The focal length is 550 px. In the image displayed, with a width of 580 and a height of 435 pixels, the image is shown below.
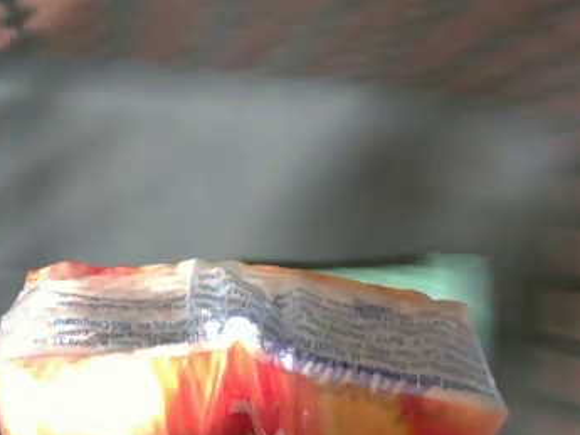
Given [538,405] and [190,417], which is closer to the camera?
[190,417]

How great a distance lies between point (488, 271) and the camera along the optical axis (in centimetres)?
30.2

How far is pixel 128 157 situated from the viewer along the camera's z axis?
244mm

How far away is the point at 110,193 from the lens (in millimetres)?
243

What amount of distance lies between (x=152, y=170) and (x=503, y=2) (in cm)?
15.4

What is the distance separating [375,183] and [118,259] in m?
0.13

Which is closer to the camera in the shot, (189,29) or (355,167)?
(189,29)

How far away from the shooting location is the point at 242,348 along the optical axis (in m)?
0.06

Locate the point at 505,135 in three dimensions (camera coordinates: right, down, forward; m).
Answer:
(0.112, -0.043, 0.302)

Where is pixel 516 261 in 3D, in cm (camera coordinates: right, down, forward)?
(12.1, 2.4, 30.7)

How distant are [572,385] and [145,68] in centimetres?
27.9

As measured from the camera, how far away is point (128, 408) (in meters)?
0.06

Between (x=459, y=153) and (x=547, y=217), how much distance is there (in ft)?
0.21

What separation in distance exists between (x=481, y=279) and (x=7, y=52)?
0.26 meters

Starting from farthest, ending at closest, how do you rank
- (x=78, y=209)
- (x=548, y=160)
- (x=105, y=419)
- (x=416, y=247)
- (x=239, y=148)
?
(x=548, y=160) → (x=416, y=247) → (x=239, y=148) → (x=78, y=209) → (x=105, y=419)

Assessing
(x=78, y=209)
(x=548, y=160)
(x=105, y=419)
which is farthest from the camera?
(x=548, y=160)

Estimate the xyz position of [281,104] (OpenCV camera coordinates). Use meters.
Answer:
(-0.005, -0.054, 0.265)

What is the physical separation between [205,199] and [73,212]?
6.1 cm

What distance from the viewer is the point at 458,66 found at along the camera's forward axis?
0.833 ft

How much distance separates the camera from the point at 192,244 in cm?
25.6

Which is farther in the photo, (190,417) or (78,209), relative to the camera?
(78,209)

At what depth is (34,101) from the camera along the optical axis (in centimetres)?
23.0

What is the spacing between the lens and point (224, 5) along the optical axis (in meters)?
0.19
